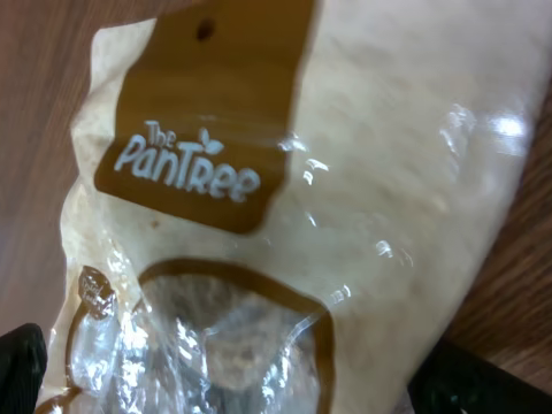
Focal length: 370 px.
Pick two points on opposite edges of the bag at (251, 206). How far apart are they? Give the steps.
Real span ~ 14.2 cm
Endpoints: (63, 206), (507, 206)
Span in the image = 507 - 63 = 444 px
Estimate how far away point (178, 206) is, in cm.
10.5
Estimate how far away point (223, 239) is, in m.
0.100
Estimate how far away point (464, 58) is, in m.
0.082
